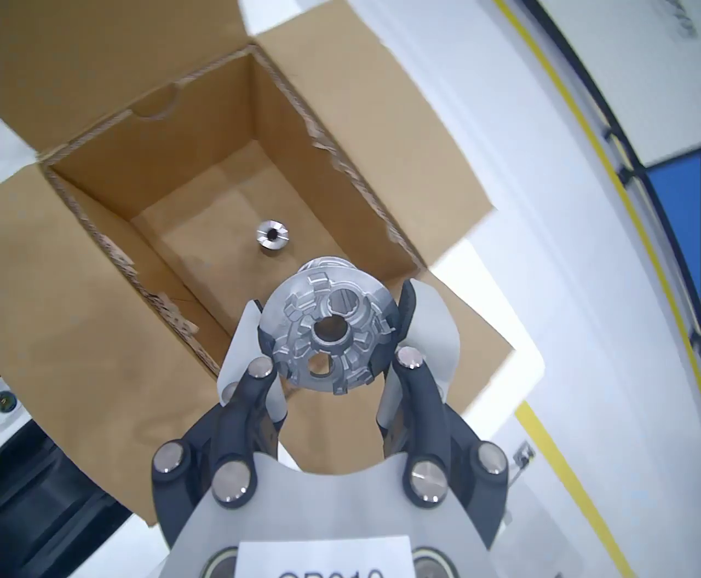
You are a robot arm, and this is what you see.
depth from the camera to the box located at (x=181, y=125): 28 cm
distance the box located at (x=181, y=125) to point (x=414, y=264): 31 cm
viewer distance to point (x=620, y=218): 157 cm
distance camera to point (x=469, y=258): 49 cm
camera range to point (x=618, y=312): 153 cm
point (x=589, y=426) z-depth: 143 cm
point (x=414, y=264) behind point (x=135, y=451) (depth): 9 cm
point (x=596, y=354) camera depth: 147 cm
